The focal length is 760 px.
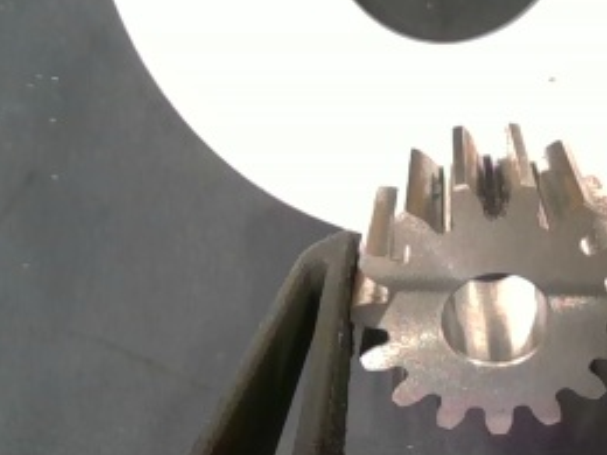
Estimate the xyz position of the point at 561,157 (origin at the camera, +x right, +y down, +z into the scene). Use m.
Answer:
(0.039, -0.011, 0.111)

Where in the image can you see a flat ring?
(447,17)

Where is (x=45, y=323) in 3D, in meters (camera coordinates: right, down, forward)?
(-0.064, 0.025, 0.203)

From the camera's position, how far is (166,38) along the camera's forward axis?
16.9 cm

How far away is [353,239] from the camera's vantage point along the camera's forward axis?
0.117m

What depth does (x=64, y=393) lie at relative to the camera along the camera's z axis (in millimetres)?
209

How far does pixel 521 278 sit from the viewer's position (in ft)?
0.354

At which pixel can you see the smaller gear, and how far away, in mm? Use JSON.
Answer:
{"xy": [498, 297], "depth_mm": 109}

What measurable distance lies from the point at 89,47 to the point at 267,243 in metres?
0.058

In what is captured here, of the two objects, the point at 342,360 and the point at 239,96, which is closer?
the point at 342,360

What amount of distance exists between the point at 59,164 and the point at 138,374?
5.7cm

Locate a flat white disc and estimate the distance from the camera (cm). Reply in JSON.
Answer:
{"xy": [213, 29], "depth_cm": 16.7}

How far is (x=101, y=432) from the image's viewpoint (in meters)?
0.211

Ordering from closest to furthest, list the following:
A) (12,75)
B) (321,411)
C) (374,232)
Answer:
(321,411) < (374,232) < (12,75)

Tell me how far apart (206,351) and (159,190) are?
1.71 inches

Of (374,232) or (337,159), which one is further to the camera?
(337,159)

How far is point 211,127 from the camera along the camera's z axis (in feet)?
0.568

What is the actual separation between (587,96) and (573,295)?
0.073 meters

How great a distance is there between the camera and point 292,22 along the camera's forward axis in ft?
0.537

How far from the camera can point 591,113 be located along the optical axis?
0.159 meters
